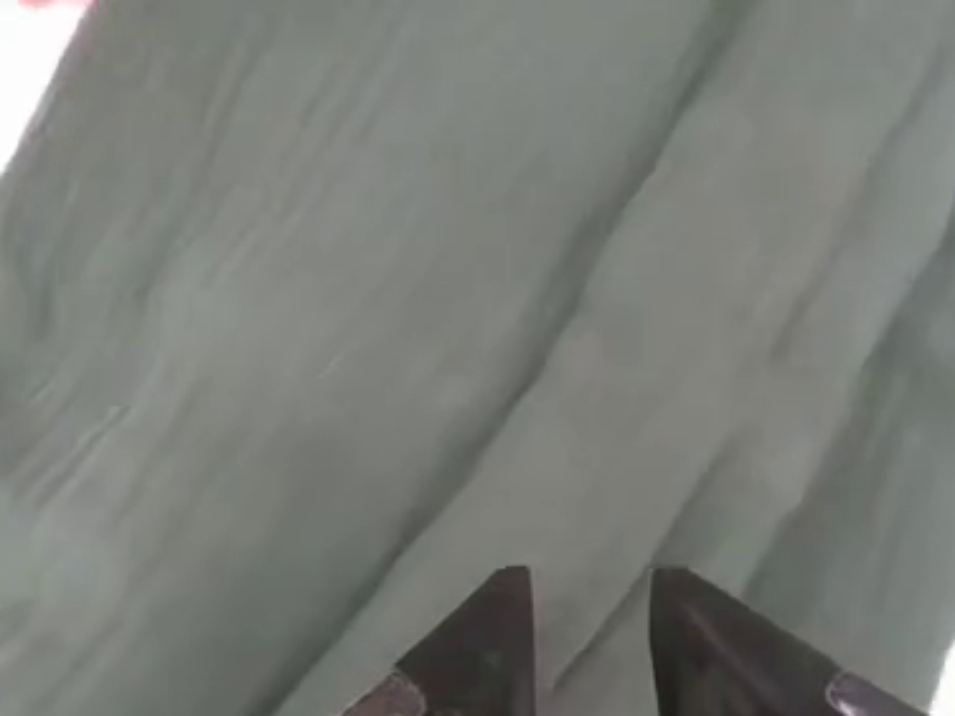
<question>Fingertips to the green cloth at [570, 288], what's the distance in centimeters?</question>
<answer>6.8 cm away.</answer>
